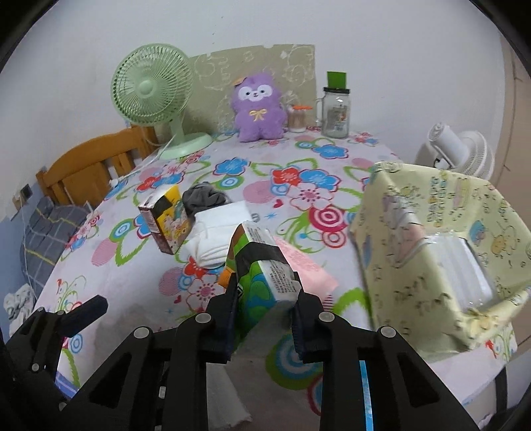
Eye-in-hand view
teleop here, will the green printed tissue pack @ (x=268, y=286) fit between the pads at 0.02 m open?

nope

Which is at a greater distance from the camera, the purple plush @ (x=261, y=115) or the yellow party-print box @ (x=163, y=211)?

The purple plush is farther.

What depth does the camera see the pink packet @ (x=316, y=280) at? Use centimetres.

Maybe 18.3 cm.

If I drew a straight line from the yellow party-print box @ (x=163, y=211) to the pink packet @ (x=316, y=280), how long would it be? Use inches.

About 6.9 in, straight-line.

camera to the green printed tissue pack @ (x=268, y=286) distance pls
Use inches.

Approximately 3.4 in.

